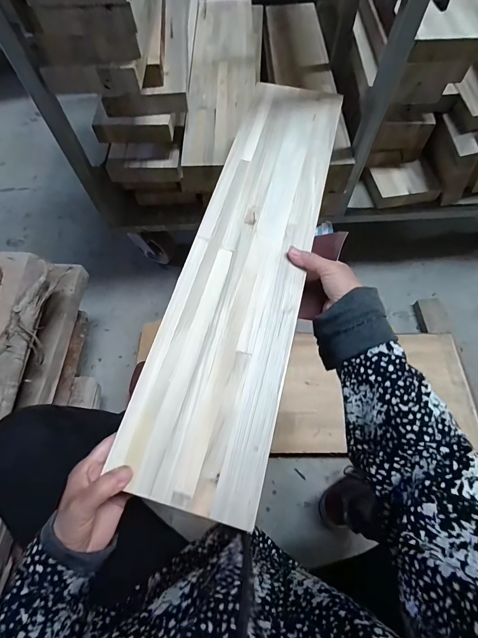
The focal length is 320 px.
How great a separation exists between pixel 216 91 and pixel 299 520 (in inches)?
37.71

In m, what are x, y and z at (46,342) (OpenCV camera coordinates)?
(-0.388, 0.048, 0.637)

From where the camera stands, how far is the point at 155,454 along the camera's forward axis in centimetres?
30.8

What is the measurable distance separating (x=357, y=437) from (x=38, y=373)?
0.579 meters

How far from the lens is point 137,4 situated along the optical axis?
1.525 ft

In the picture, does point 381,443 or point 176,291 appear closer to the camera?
point 381,443

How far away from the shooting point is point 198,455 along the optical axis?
0.307 m

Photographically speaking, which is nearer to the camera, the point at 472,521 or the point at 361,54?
the point at 472,521

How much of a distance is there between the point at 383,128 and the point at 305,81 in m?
0.230

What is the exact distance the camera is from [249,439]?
1.029ft

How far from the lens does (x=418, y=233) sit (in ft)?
3.342

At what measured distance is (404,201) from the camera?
0.784 meters

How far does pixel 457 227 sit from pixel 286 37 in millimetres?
758

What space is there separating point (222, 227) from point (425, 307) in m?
0.730

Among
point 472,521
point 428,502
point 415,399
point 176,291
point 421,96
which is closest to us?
point 472,521

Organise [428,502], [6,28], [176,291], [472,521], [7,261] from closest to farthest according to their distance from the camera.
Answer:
[472,521]
[428,502]
[176,291]
[6,28]
[7,261]

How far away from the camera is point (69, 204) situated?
1.077 metres

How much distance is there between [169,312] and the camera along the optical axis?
1.210 feet

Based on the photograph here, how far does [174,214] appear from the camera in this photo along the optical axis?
2.635 ft

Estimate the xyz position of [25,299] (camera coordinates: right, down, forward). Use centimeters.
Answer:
(-36.8, -3.3, 54.3)

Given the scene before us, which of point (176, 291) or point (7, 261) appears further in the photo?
point (7, 261)

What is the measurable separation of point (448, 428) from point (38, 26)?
71.8cm

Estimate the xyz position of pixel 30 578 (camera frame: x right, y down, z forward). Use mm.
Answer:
(-183, 227, 278)
